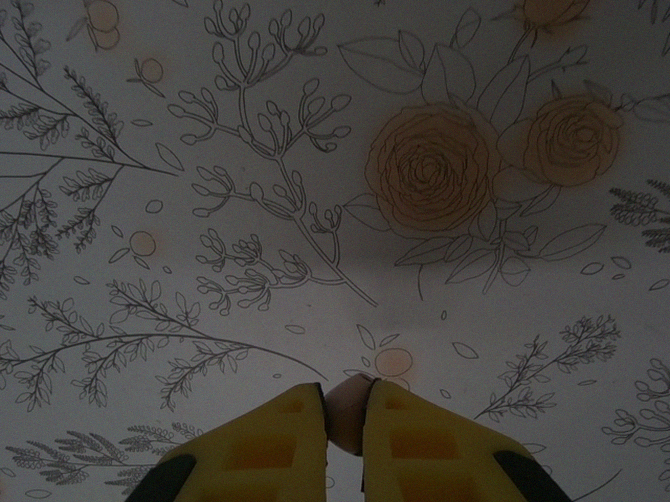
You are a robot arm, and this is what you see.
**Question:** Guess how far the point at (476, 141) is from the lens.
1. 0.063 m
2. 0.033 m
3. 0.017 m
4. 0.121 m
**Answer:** 4

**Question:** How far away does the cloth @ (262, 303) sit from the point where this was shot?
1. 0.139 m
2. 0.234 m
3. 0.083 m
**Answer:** 1

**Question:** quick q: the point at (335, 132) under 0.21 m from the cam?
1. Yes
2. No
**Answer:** 1

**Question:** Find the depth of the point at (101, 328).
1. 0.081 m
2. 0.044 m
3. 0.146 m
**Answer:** 3

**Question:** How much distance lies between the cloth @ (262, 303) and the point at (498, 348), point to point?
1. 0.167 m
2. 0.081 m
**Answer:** 2

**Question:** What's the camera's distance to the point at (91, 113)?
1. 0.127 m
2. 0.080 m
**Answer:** 1

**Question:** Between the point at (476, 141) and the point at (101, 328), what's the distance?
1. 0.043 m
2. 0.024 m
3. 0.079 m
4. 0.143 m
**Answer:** 4

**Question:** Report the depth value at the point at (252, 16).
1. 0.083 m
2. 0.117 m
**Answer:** 2

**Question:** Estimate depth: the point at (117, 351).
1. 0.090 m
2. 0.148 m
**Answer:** 2

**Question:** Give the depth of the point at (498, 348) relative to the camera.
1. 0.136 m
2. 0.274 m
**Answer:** 1

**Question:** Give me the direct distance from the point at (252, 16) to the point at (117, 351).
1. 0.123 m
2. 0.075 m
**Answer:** 1

